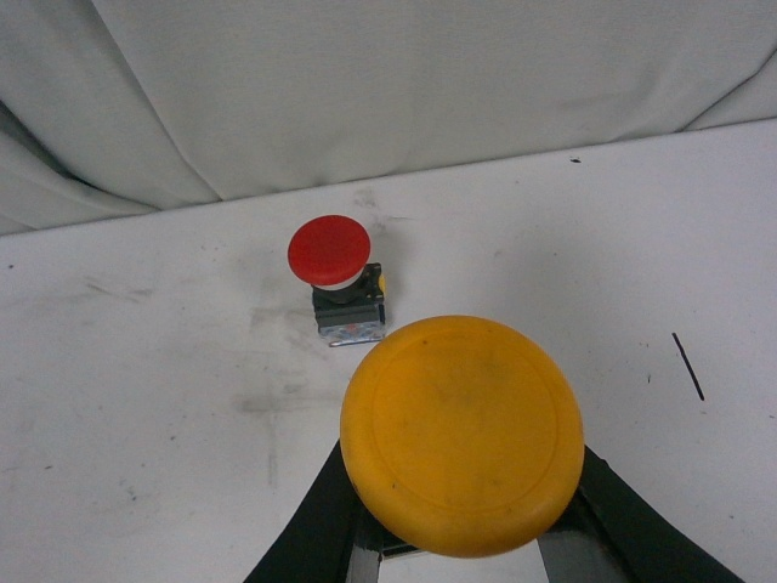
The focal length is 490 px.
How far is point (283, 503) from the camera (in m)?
0.232
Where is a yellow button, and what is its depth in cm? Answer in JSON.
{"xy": [463, 428], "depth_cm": 6.8}
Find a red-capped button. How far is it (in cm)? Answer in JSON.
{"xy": [330, 245], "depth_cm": 21.5}
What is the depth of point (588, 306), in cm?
26.9
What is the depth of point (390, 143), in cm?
29.6
